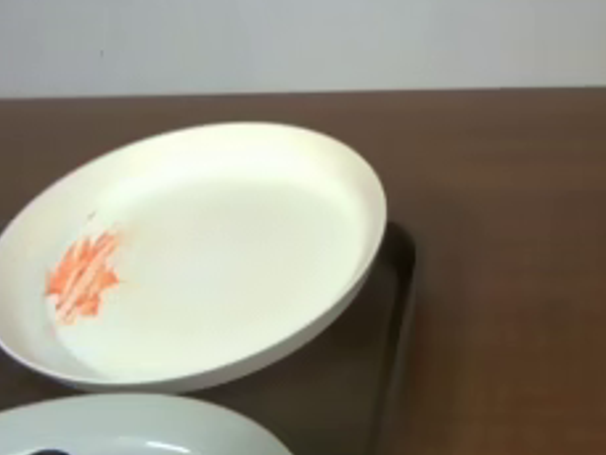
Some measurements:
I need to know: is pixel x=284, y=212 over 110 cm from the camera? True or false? False
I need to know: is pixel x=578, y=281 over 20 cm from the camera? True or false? True
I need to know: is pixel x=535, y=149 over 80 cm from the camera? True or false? False
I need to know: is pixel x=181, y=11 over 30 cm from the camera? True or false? True
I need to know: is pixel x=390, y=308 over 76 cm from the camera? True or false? False
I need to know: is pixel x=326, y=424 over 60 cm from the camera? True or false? False
